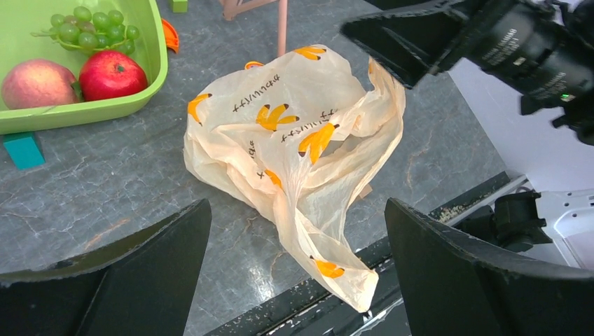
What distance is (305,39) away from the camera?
2.067 feet

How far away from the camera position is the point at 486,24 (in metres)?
0.208

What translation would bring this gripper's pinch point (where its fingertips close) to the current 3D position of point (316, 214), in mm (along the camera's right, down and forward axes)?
(23, 47, 288)

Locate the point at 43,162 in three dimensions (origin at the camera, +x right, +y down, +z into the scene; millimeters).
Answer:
(-310, -8, 360)

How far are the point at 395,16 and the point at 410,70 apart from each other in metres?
0.044

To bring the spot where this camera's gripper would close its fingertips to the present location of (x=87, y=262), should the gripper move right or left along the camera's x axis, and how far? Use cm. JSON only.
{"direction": "left", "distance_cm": 5.2}

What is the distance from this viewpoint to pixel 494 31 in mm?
231

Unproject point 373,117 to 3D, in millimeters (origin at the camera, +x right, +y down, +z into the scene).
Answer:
(114, -82, 484)

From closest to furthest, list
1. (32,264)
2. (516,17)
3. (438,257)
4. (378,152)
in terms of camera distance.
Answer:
1. (438,257)
2. (516,17)
3. (32,264)
4. (378,152)

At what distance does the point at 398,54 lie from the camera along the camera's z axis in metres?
0.246

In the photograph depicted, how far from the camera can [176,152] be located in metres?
0.431

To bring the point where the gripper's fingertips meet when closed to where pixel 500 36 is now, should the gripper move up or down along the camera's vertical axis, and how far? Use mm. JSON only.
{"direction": "up", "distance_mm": 121}

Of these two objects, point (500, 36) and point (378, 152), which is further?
point (378, 152)

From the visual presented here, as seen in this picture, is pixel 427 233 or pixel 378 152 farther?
pixel 378 152

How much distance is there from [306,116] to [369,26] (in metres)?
0.192

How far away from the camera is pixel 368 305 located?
34.9 centimetres

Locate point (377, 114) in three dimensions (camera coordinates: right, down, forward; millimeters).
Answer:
(121, -88, 484)

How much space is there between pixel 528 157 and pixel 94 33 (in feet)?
2.983

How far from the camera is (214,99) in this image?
0.389 m

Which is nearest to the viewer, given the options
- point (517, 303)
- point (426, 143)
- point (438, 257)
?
point (517, 303)

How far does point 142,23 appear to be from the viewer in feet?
1.373

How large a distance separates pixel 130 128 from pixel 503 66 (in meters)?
0.439

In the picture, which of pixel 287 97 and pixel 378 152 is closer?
pixel 287 97

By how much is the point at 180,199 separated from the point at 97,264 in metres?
0.354

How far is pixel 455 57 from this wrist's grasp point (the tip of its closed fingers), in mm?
184

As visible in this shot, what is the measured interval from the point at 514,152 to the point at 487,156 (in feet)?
0.316

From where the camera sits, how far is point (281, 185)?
0.380 meters
